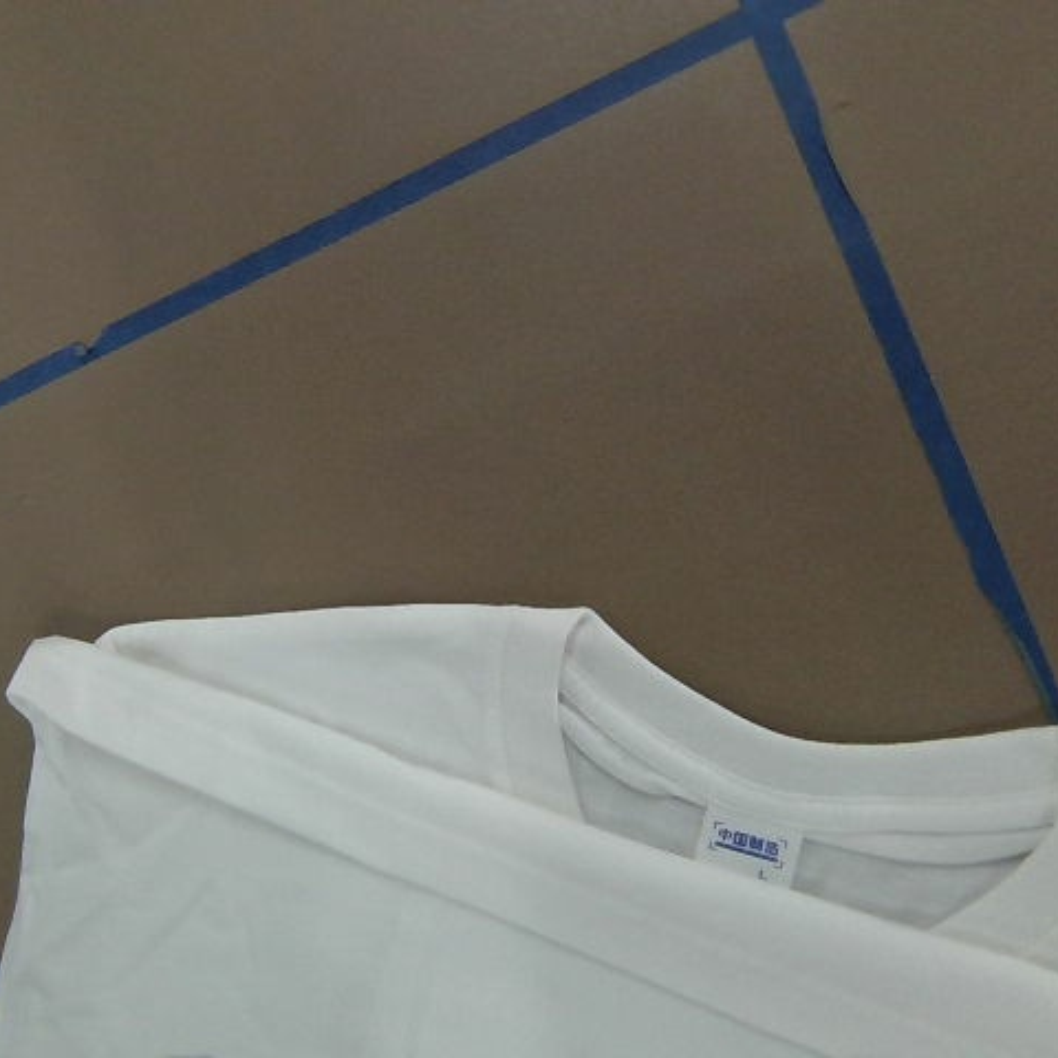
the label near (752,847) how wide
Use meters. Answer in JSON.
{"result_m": 0.018}
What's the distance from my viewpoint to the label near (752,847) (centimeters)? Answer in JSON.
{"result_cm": 32.2}
